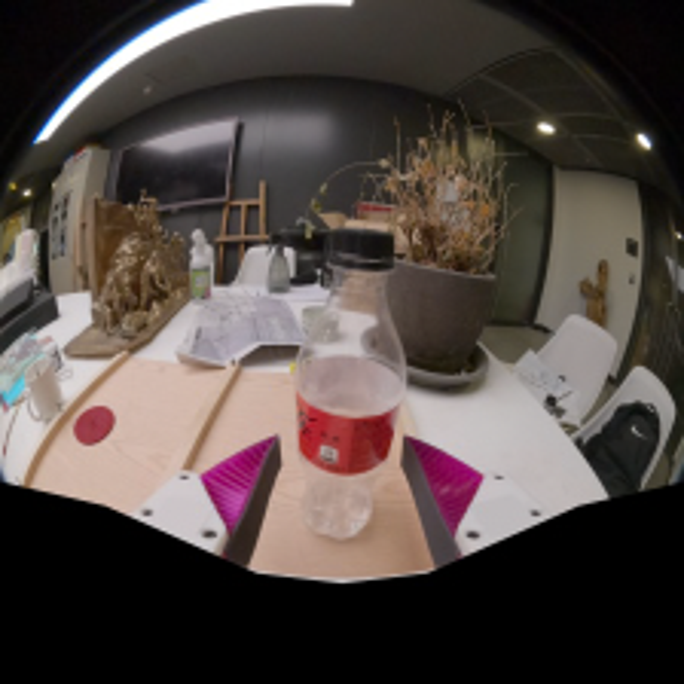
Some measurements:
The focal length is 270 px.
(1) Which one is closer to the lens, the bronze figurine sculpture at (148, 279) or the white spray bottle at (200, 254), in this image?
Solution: The bronze figurine sculpture is in front.
